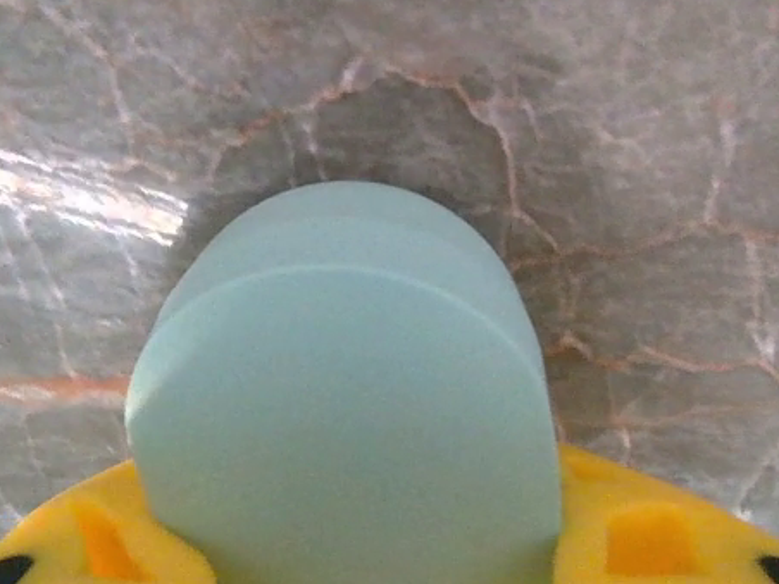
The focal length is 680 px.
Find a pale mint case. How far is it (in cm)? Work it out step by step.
Location: (342, 429)
Opposite edges: (126, 414), (550, 414)
Size in pixels = 550 - 126 = 424 px
Real size ≈ 4.1 cm
Depth = focal length · real size / size in pixels = 680 · 4.1 / 424 = 6.6 cm
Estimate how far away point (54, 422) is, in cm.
9.5
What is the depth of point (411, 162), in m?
0.077
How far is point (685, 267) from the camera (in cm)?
8.2
